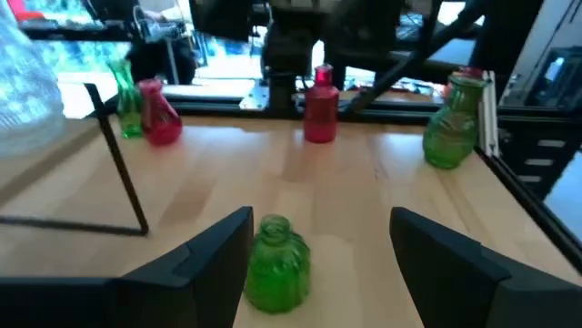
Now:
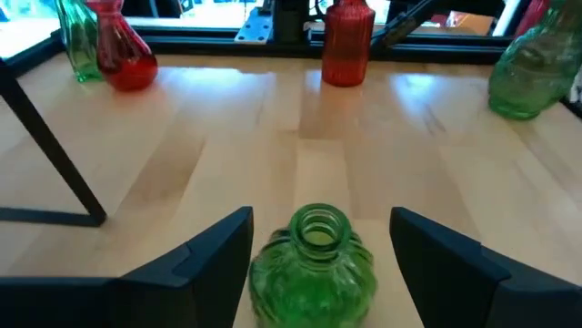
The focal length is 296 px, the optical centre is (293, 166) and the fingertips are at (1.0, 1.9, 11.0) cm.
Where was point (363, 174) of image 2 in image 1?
[323, 206]
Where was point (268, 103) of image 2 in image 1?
[263, 154]
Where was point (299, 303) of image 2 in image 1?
[262, 270]
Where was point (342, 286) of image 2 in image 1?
[286, 260]
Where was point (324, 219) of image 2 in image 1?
[277, 222]
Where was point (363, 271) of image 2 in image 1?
[303, 258]
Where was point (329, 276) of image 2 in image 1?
[279, 254]
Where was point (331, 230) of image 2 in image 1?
[281, 230]
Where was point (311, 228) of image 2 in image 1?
[270, 227]
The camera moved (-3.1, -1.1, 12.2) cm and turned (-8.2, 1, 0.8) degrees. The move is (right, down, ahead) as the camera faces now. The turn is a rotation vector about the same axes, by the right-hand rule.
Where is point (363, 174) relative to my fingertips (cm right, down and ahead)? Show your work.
In image 1: (323, 206)
Lens distortion: small
Without the rotation = (323, 206) rotated by (8.2, -1, -0.8) degrees = (318, 163)
Parallax in x = 318 − 363 = -45 px
Pixels from centre = 318 − 293 = 25 px
Depth = (focal length × move right − pixels from centre × move ahead) / parallax = (296 × (-3.1) − 25 × 12.2) / (-45) = (-917.6 − 305) / (-45) = -1222.6 / (-45) = 27.2 cm
Right of the camera = (x − centre x) × depth / focal length = (363 − 293) × 27.2 / 296 = 6.4 cm
Down from the camera = (y − centre y) × depth / focal length = (174 − 166) × 27.2 / 296 = 0.7 cm
From the fingertips = (right, down, depth) − fingertips = (6.4, 0.7, 27.2) − (1.0, 1.9, 11.0) = (5.4, -1.2, 16.2) cm
Between the fingers? no
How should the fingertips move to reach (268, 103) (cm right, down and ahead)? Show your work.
In image 1: (263, 154)
Lens distortion: small, but the parallax is too slight for a reliable depth
Estimated depth ≈ 35.3 cm
Right of the camera = (x − centre x) × depth / focal length = (268 − 293) × 35.3 / 296 = -3.0 cm
Down from the camera = (y − centre y) × depth / focal length = (103 − 166) × 35.3 / 296 = -7.5 cm
From the fingertips = (right, down, depth) − fingertips = (-3.0, -7.5, 35.3) − (1.0, 1.9, 11.0) = (-4.0, -9.4, 24.3) cm
Between the fingers? no
